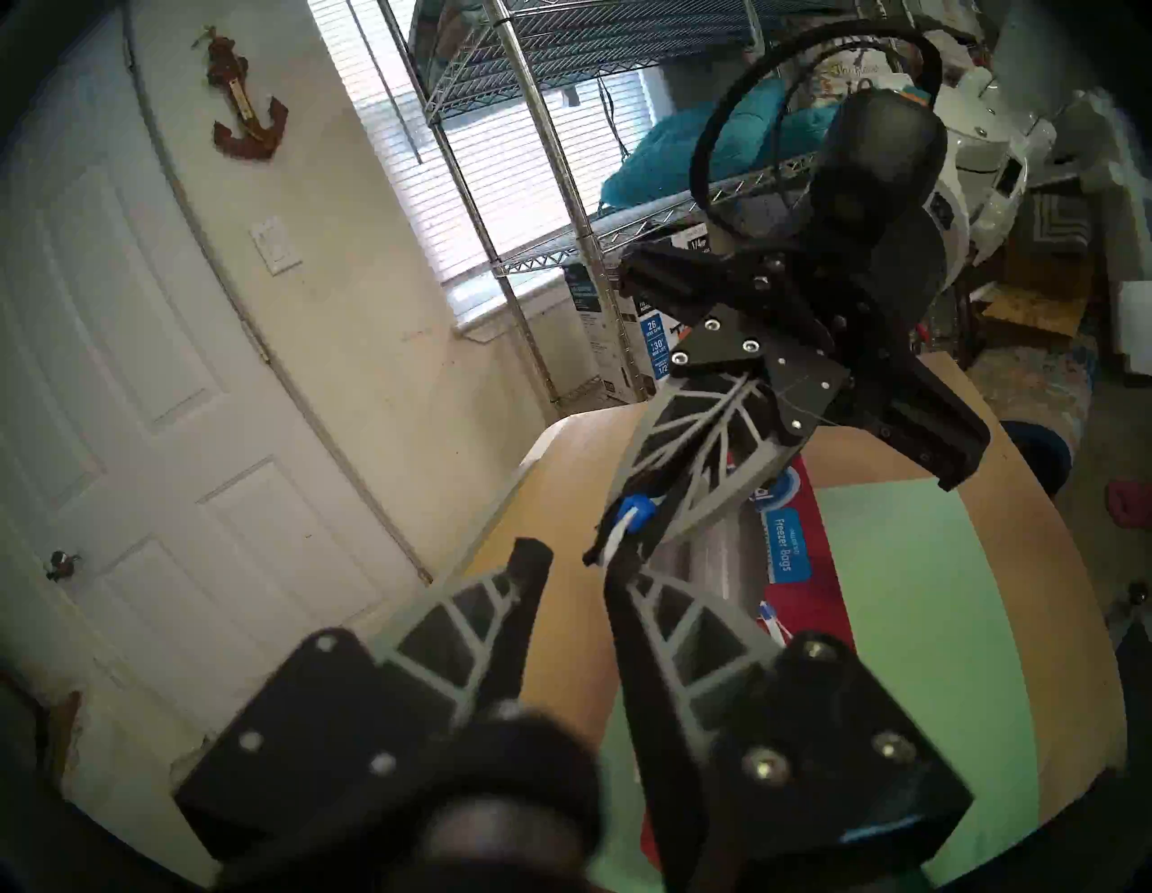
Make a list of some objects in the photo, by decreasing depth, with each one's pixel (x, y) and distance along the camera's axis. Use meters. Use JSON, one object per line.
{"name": "window blind", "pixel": [499, 151], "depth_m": 1.068}
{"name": "teal blanket", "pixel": [658, 168], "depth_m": 0.974}
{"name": "white light switch", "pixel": [270, 237], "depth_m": 0.824}
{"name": "cardboard box", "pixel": [652, 335], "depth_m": 0.797}
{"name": "metal wire shelf", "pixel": [564, 42], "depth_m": 0.729}
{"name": "metal wire shelf", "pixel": [612, 232], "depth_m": 0.650}
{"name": "wooden anchor decoration", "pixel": [227, 71], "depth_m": 0.646}
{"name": "green paper sheet", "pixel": [928, 617], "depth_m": 0.213}
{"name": "green paper sheet", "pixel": [620, 865], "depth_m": 0.167}

